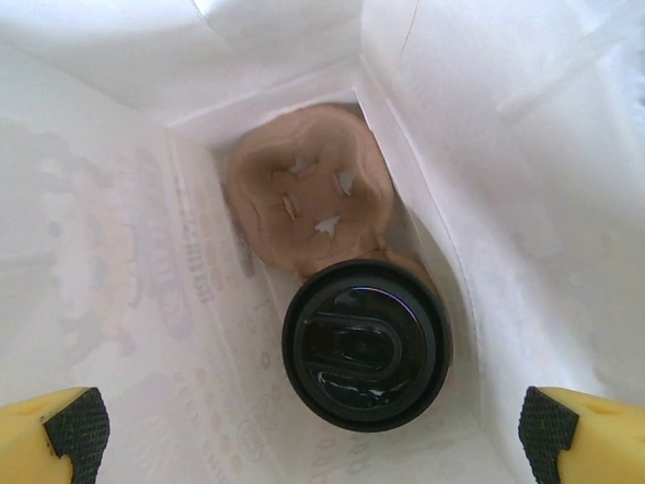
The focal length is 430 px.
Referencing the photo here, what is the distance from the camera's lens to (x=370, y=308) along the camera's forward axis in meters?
0.22

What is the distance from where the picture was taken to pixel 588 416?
0.248 ft

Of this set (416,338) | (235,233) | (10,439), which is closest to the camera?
(10,439)

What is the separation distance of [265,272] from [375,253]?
86 mm

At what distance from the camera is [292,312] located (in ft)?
0.73

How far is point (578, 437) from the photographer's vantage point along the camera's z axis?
7.6 cm

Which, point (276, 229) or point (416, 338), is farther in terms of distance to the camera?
point (276, 229)

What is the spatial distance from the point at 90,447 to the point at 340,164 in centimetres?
24.2

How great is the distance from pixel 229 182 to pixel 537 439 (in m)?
0.25

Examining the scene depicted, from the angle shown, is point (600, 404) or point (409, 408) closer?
point (600, 404)

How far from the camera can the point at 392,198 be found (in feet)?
0.95

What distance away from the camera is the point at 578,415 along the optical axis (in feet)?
0.25

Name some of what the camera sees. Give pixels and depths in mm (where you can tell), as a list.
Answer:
- brown pulp tray (301, 193): 312 mm
- takeout coffee (365, 344): 215 mm
- paper bag (104, 253)

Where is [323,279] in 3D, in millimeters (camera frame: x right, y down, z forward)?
(0, 20, 225)

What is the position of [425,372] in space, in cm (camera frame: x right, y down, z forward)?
(5.1, 6.4, 21.2)

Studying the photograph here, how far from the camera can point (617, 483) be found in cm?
6.7

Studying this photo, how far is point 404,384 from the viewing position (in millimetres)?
213

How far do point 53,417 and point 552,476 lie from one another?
9.5 cm
